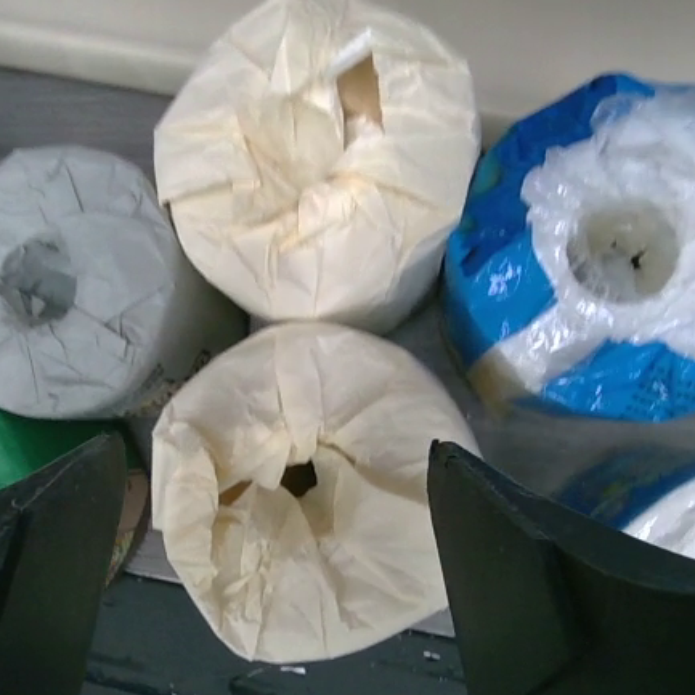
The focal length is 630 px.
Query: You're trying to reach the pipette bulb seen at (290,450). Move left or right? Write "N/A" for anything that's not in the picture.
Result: N/A
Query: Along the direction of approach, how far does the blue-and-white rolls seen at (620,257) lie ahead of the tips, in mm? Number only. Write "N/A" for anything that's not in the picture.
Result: 83
